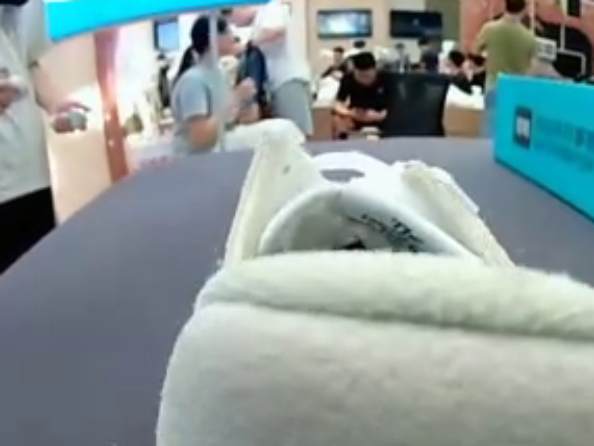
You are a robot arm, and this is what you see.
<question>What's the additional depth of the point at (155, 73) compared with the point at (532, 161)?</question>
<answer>about 3.89 m</answer>
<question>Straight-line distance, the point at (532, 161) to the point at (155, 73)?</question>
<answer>about 4.58 m</answer>
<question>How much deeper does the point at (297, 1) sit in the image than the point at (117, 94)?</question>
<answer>about 1.60 m</answer>
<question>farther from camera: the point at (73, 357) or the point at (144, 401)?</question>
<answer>the point at (73, 357)</answer>
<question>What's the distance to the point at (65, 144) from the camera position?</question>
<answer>about 3.66 m</answer>
